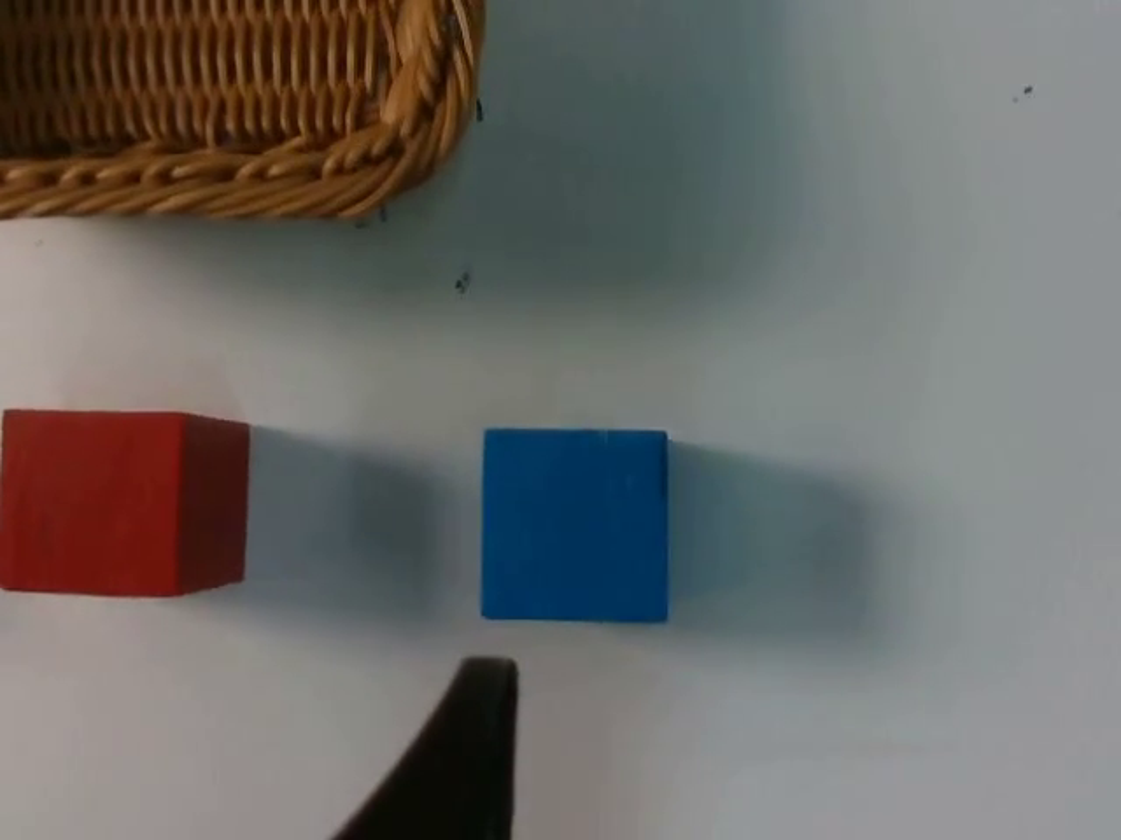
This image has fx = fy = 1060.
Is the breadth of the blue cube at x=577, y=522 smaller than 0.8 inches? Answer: no
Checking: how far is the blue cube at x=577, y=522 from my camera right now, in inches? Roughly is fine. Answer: 11 inches
